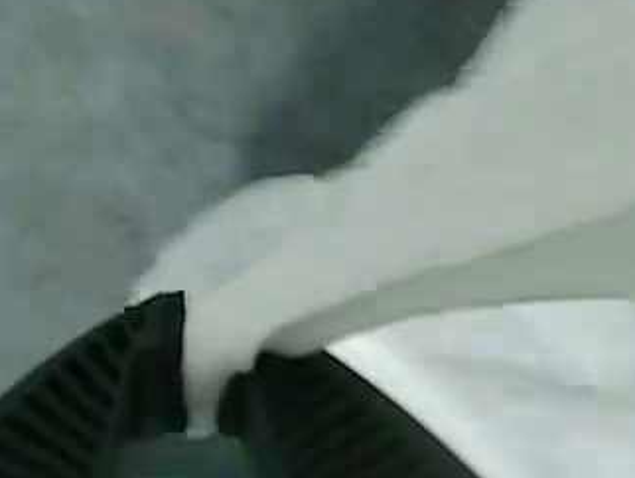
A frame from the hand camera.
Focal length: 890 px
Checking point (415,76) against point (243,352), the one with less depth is point (243,352).
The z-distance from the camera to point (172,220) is 29.3 centimeters.
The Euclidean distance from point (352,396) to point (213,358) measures 2.2 centimeters.
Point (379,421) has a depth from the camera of 10.2 centimeters.
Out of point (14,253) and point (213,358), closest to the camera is point (213,358).
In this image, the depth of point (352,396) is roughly 10.7 centimeters.
